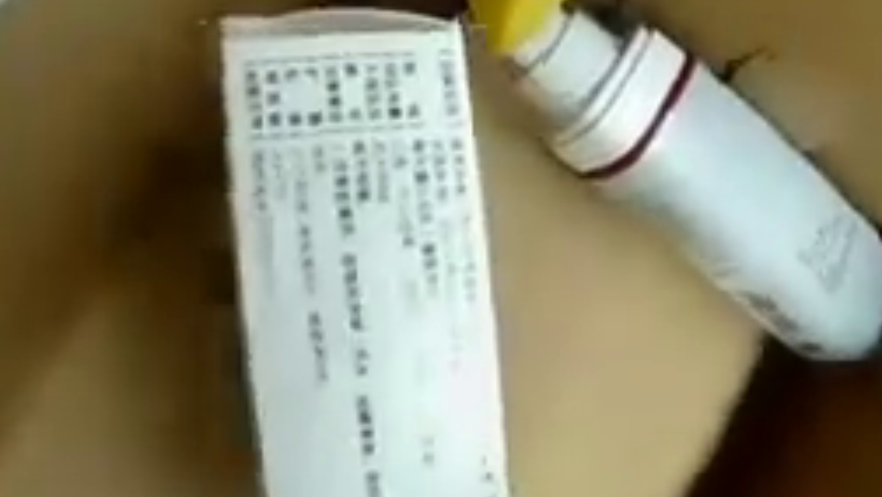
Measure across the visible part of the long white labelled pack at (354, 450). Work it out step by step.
Physical size ≈ 2.7 cm
Edges: (264, 460), (500, 436)
Apparent size = √((500 − 264)² + (460 − 436)²) = 237 px
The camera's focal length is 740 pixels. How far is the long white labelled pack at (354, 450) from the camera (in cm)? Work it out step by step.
Depth = focal length × physical size / apparent size = 740 × 2.7 / 237 = 8.4 cm
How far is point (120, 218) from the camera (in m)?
0.118
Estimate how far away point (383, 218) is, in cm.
8.1
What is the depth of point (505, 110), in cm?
14.9
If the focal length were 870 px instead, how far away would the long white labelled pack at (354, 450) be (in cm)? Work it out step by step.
Depth = focal length × physical size / apparent size = 870 × 2.7 / 237 = 9.9 cm
